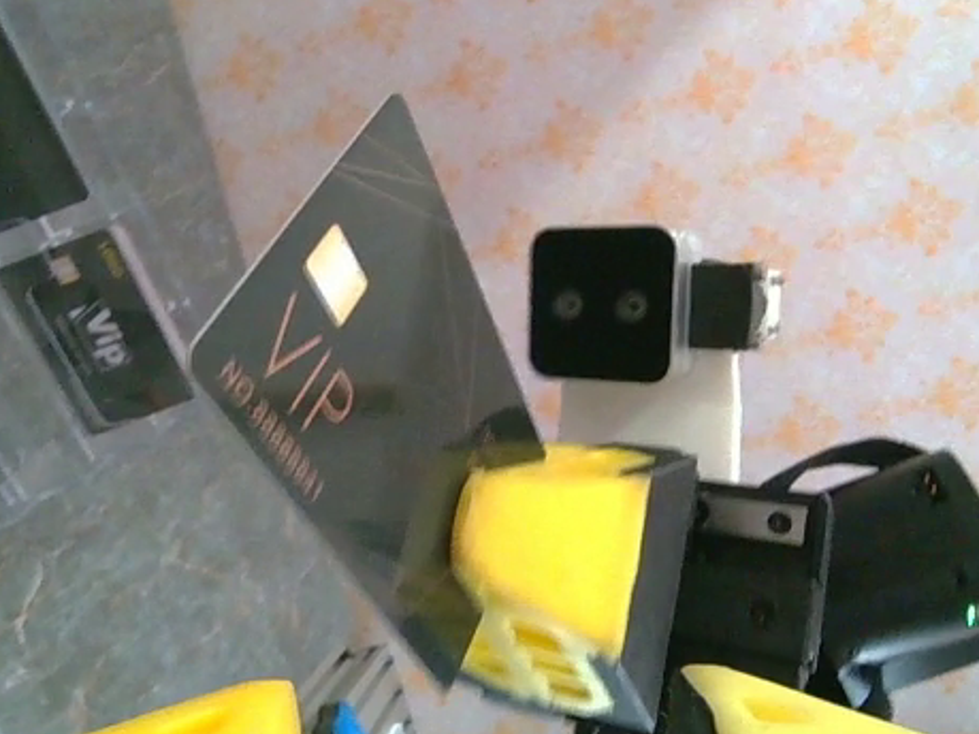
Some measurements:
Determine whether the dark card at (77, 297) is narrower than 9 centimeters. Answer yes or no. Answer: Yes.
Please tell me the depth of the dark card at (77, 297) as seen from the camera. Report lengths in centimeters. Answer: 37.0
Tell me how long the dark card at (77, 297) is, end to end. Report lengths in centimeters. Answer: 8.3
